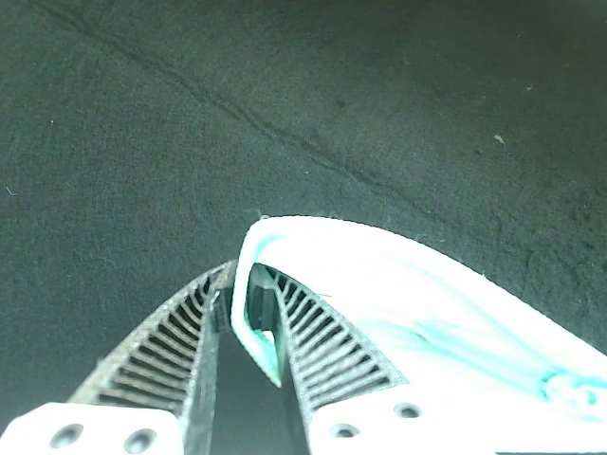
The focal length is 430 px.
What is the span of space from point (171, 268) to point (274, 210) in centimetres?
5.9

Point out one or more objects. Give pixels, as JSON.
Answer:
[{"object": "pouch", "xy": [379, 283]}]

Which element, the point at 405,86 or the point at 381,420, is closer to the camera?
the point at 381,420

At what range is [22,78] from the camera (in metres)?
0.238

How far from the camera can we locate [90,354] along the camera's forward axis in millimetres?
192

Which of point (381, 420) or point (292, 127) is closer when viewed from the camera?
point (381, 420)

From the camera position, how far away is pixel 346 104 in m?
0.248

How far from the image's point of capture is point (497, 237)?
0.228 metres

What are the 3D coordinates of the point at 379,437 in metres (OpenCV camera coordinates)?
(0.013, 0.035, 0.071)

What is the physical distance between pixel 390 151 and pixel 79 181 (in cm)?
16.6

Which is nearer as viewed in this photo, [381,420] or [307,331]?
[381,420]

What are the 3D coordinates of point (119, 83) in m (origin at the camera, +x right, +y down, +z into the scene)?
(-0.104, -0.081, 0.242)

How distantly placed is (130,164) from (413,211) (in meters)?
0.152

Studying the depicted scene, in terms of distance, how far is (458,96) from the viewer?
253mm

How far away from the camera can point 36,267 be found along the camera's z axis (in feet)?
0.669

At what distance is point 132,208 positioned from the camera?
21.7cm

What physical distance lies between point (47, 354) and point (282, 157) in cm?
14.5

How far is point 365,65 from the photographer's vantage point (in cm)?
25.7
